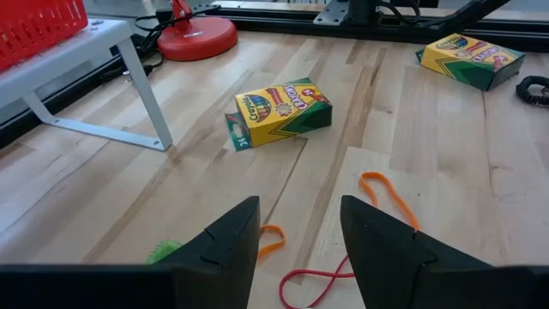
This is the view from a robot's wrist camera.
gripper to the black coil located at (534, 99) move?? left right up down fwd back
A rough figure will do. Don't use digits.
right by twenty-nine centimetres, up by one centimetre and forward by twenty-two centimetres
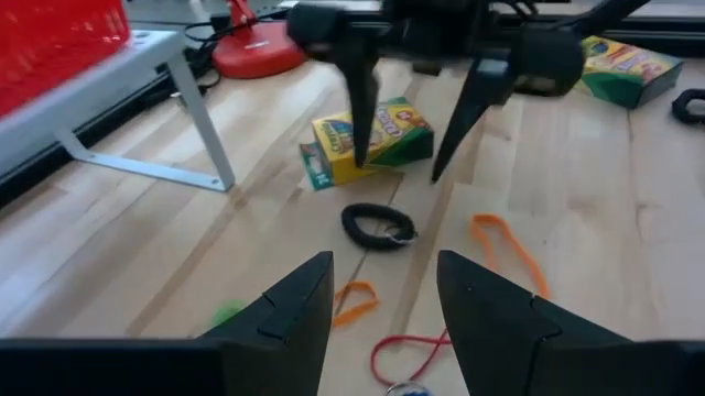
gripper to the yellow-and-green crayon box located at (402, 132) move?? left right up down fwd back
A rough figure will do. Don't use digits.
right by three centimetres, up by one centimetre and forward by twenty-two centimetres
